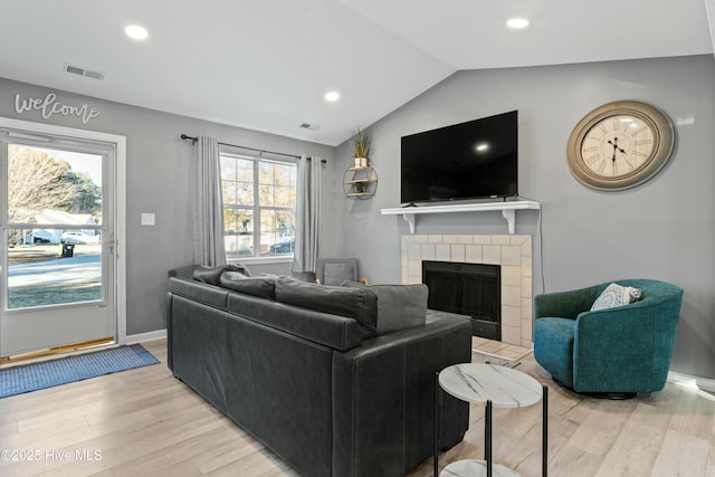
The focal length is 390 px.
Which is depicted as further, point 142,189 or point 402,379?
point 142,189

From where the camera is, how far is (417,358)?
1.78 metres

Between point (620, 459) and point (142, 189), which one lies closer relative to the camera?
point (620, 459)

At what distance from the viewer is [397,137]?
510cm

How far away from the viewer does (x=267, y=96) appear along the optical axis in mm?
4254

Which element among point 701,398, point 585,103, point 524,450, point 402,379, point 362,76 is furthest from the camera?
point 362,76

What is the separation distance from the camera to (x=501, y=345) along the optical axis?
3963mm

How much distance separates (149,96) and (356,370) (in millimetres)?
3727

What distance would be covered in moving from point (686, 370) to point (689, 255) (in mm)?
890

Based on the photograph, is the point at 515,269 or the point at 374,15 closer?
the point at 374,15

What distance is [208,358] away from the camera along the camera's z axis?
2.51 m

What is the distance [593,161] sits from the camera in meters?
3.44

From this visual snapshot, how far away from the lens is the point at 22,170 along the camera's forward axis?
138 inches

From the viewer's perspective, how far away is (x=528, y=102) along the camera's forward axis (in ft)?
12.8

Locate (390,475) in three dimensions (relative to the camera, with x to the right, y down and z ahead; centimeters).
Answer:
(14, 103, 168)

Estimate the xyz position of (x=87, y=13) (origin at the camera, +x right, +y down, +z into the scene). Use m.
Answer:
(-1.94, -1.62, 2.79)

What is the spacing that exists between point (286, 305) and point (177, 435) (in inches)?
42.3

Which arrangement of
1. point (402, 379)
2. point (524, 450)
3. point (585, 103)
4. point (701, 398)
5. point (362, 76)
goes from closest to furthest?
1. point (402, 379)
2. point (524, 450)
3. point (701, 398)
4. point (585, 103)
5. point (362, 76)

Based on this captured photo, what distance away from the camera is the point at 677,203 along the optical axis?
304 cm

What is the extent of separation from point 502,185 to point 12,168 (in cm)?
459

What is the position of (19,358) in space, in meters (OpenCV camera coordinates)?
(-3.06, 1.08, 3.52)

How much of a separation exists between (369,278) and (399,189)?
136 cm

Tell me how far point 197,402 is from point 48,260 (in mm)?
2292
